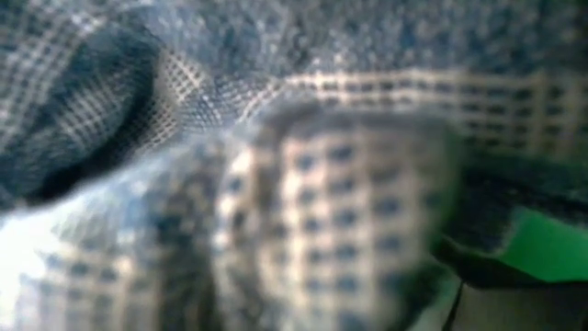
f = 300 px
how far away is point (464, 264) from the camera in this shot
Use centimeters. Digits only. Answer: 6.3
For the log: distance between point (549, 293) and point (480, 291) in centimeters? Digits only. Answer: 1.3
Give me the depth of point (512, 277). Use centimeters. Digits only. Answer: 5.7
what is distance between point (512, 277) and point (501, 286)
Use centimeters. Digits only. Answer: 0.9
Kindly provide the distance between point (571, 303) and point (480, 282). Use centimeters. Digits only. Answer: 1.7
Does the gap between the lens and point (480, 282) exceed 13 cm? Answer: no
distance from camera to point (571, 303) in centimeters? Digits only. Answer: 3.9
